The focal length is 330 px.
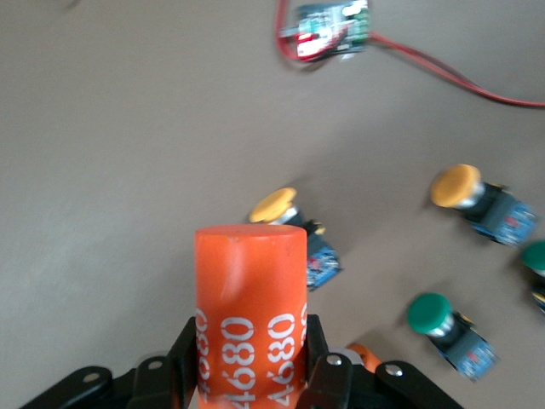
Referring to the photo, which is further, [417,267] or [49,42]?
[417,267]

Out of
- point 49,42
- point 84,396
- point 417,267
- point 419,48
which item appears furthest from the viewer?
point 417,267

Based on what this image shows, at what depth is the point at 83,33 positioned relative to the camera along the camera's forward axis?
24.0 centimetres

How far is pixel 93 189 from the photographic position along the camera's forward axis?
0.258 m

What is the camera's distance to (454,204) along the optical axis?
0.263 metres

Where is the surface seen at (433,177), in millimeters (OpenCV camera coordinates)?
(136, -26, 282)

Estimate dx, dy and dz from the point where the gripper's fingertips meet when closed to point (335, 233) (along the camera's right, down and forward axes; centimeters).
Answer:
(6.1, -4.1, 11.8)

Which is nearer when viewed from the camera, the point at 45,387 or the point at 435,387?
the point at 435,387

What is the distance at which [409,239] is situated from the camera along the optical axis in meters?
0.289

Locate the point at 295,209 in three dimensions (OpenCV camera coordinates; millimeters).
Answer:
(16, 1, 251)

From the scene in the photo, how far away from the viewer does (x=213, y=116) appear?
25.8cm

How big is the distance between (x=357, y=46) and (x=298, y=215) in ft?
0.458

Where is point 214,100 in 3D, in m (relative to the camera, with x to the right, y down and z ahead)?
(-0.047, -0.083, 0.256)

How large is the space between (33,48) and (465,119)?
1.121 feet

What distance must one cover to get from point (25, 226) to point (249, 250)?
0.787ft

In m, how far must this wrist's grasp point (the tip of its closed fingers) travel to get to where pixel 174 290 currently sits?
0.135

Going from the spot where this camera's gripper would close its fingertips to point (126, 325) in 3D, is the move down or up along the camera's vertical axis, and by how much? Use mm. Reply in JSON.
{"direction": "down", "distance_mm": 37}

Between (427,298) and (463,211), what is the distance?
0.081 metres

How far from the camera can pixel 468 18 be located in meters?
0.264

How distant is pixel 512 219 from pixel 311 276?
0.171 meters

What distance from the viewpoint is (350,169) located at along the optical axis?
275 millimetres

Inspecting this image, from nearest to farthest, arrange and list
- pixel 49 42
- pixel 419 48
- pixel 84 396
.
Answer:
pixel 84 396, pixel 49 42, pixel 419 48

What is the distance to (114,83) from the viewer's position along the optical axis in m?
0.248

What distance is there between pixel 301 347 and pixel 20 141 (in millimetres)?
259

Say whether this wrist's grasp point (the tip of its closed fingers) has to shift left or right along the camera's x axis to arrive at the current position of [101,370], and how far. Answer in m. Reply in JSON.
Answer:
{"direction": "left", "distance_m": 0.048}

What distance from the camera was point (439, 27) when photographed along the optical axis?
0.862ft

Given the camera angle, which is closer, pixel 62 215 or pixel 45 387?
pixel 62 215
